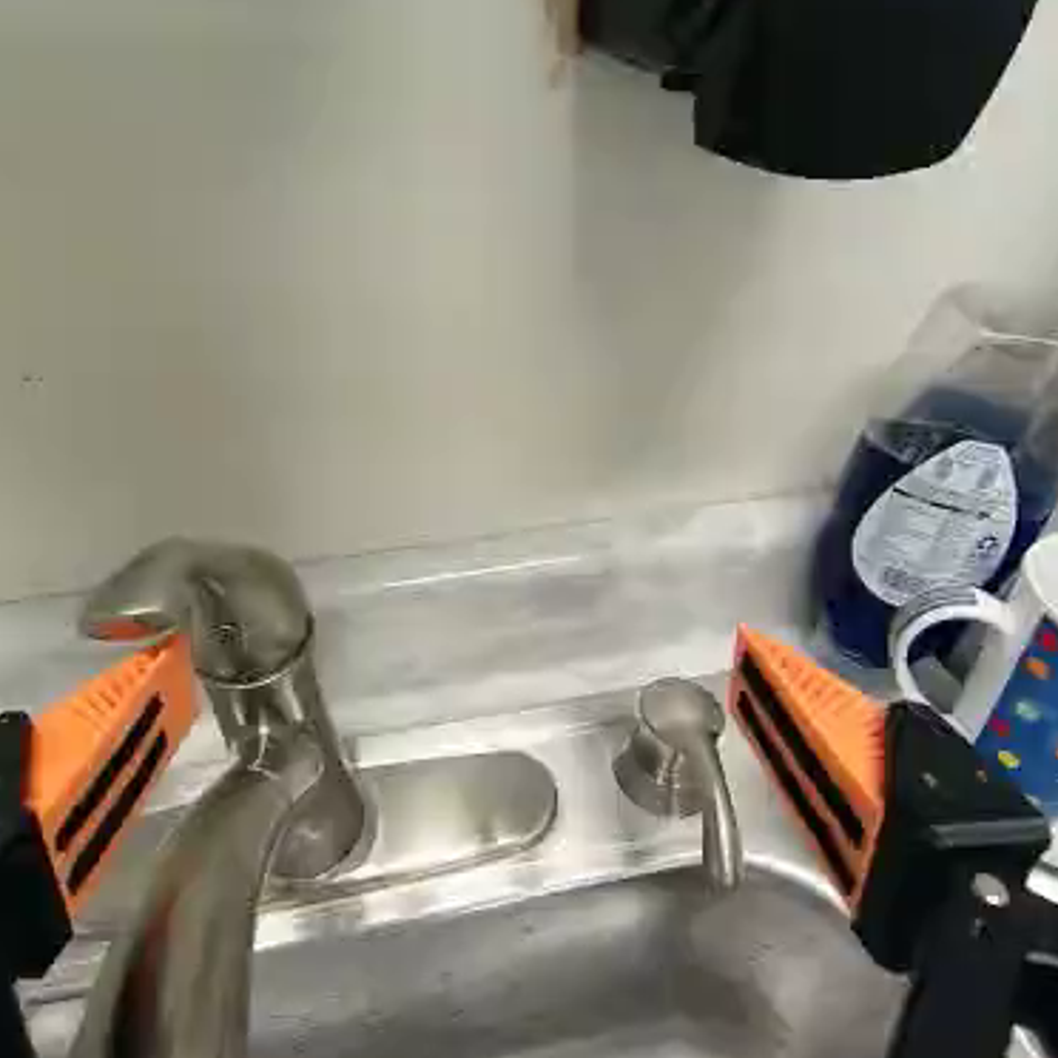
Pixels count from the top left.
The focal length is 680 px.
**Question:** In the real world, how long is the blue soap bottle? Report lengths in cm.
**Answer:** It comes to about 21.6cm.

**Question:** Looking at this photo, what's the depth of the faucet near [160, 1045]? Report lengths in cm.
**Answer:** I'd say 12.7cm.

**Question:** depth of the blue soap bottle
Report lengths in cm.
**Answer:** Roughly 30.3cm.

